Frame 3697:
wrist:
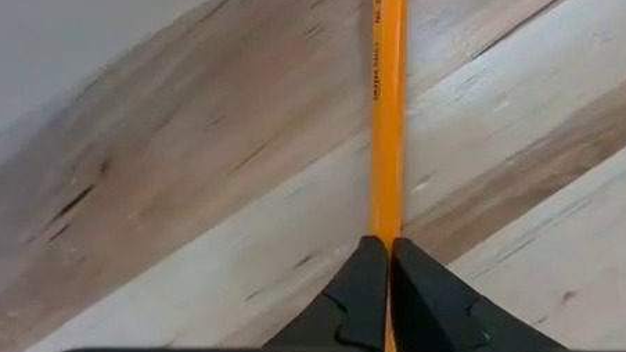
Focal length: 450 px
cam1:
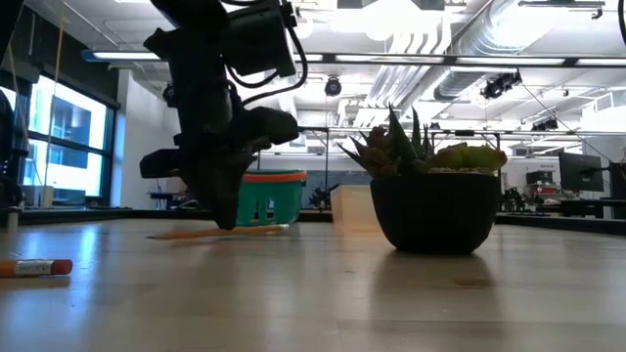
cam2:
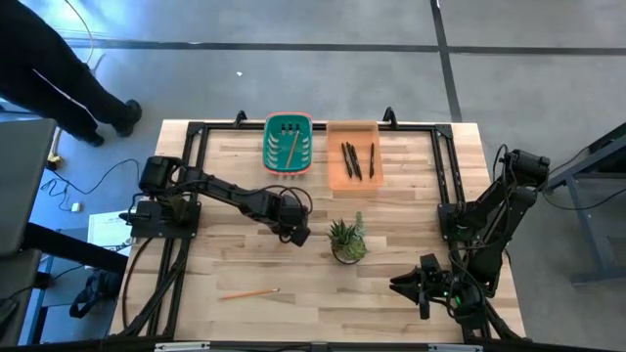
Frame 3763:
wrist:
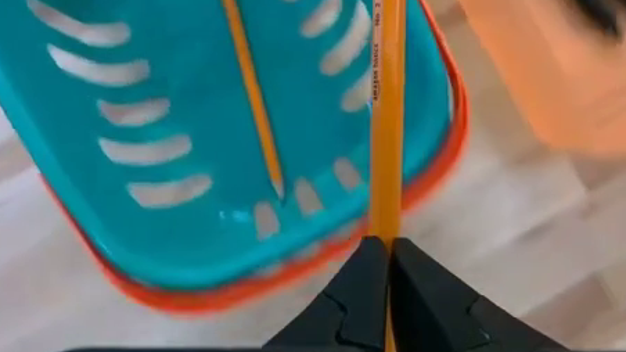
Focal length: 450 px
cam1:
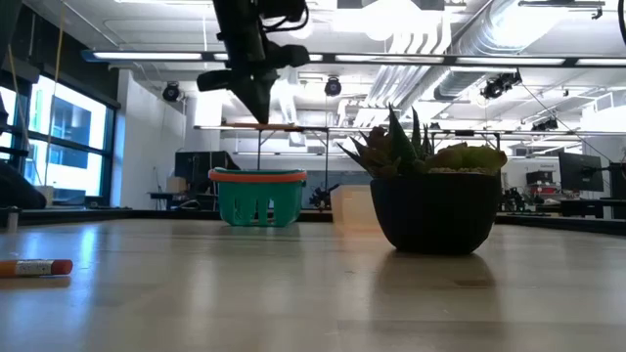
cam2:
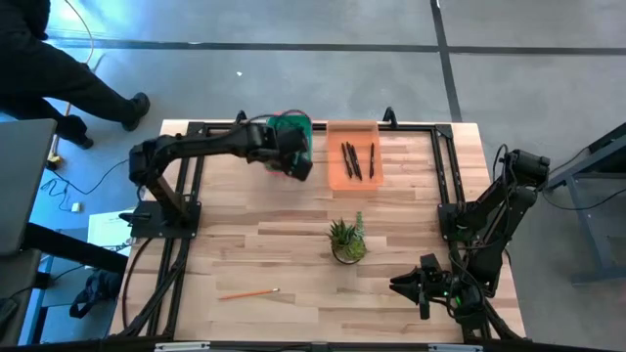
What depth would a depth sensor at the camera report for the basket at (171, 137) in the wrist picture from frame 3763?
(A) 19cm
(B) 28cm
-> B
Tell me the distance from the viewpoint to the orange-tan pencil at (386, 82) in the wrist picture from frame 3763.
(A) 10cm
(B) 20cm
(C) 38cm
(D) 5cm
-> A
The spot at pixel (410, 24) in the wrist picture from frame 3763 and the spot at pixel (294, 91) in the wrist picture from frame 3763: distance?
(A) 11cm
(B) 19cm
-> A
